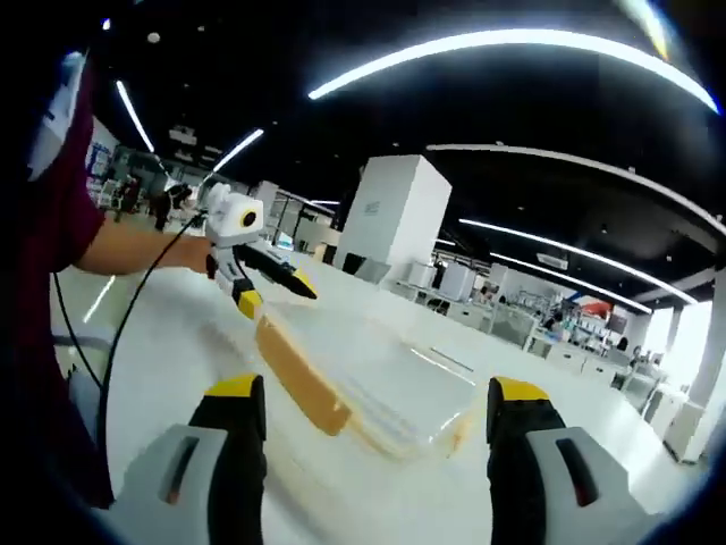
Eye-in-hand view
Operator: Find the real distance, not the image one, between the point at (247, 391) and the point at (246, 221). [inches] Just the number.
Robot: 10.4
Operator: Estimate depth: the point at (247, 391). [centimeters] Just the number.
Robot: 8.3
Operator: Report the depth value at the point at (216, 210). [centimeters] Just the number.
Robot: 25.1
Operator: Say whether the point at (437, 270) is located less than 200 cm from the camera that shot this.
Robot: no
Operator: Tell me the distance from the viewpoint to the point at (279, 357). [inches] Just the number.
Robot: 5.9
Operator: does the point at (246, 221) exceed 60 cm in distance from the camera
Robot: no
